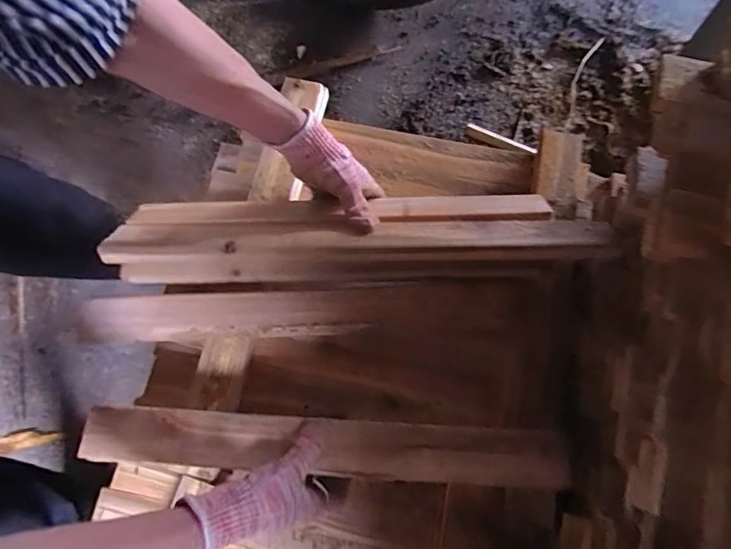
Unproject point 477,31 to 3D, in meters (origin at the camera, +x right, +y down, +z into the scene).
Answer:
(0.265, -0.572, 1.101)

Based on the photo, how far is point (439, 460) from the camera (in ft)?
1.53

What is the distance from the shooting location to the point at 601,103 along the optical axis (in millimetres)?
1006

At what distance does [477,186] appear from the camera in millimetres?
635

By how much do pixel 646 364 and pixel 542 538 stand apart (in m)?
0.23

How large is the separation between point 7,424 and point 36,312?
0.702 feet

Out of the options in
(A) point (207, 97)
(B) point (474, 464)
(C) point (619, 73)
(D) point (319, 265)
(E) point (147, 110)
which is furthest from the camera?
(E) point (147, 110)

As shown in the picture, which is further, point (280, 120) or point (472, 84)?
point (472, 84)

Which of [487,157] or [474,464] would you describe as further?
[487,157]

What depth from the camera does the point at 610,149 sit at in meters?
0.98

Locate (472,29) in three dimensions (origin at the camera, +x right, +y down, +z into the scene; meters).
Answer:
(0.254, -0.578, 1.104)

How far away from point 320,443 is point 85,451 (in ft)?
0.79

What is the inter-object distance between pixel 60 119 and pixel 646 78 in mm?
1316

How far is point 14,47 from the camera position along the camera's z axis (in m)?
0.29

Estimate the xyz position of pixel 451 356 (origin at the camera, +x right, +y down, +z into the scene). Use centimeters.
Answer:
(10.8, 10.2, 58.7)

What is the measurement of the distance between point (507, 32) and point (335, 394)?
0.95m

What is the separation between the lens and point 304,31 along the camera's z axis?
1.18 meters

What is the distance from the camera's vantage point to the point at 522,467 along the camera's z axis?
1.498 feet

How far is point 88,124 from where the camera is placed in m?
1.12

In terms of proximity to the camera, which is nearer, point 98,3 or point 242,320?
point 98,3

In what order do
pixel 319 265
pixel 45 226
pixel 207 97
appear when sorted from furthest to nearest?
pixel 45 226 → pixel 319 265 → pixel 207 97

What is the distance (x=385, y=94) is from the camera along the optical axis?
108.7 cm

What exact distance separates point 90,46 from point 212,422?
34.5 cm
